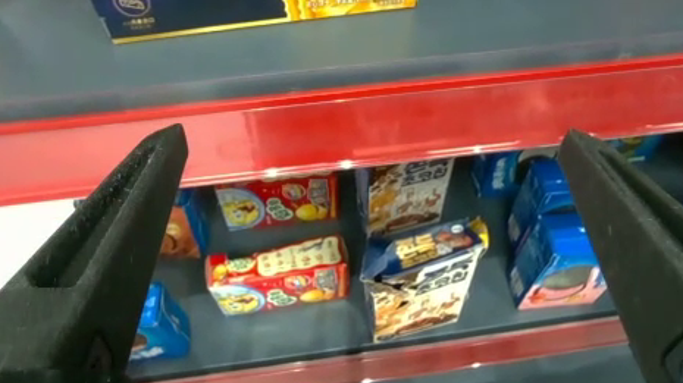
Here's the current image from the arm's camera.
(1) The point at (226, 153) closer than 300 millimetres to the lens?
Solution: yes
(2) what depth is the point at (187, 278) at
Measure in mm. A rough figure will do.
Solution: roughly 585 millimetres
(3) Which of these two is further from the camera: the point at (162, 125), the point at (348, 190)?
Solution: the point at (348, 190)
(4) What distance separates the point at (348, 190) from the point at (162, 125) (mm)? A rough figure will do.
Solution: roughly 434 millimetres
